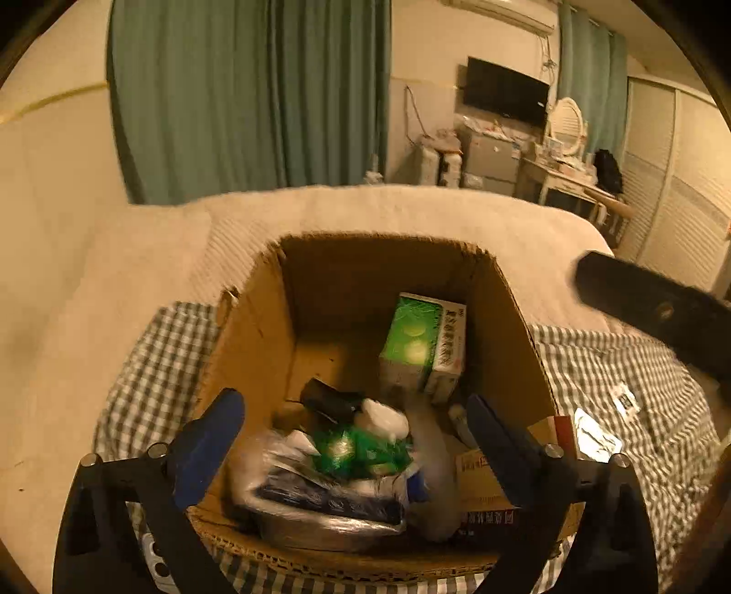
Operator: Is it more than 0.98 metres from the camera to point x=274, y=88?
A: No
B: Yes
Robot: B
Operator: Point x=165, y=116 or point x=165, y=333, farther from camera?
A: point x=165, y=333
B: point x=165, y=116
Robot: B
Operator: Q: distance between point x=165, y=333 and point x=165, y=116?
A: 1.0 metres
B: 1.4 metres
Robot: A
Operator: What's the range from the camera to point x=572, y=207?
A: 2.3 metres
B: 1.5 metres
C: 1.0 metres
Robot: B
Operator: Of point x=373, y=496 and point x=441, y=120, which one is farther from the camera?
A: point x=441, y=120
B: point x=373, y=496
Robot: A
